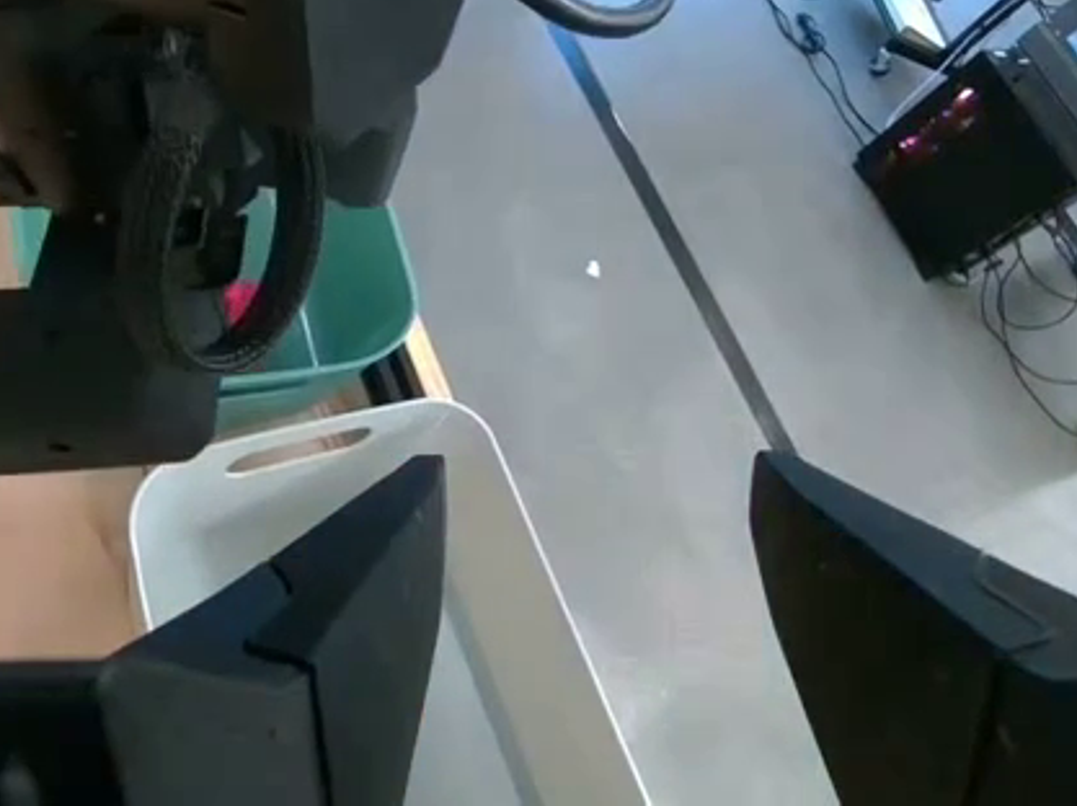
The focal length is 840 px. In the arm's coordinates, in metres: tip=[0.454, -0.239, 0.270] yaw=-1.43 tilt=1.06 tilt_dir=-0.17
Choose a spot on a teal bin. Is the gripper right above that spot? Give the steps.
Teal bin: pixel (355, 316)
Spot straight below the gripper: (206, 776)
Error right in the picture ≈ 0.019 m
Error up in the picture ≈ 0.189 m
Picture right, in the arm's axes = (cos(yaw), sin(yaw)) = (cos(-1.43), sin(-1.43)) = (0.140, -0.990)
Picture up, in the arm's axes = (-sin(yaw), cos(yaw)) = (0.990, 0.140)
Move = error right × picture right + error up × picture up = 0.019 × (0.140, -0.990) + 0.189 × (0.990, 0.140) = (0.190, 0.008) m
New position = tip + move = (0.454, -0.239) + (0.190, 0.008) = (0.644, -0.231) m
Distance to move = √(0.190² + 0.008²) = 0.190 m
Lined up (within 0.02 m)? 0.190 ≥ 0.02, so no
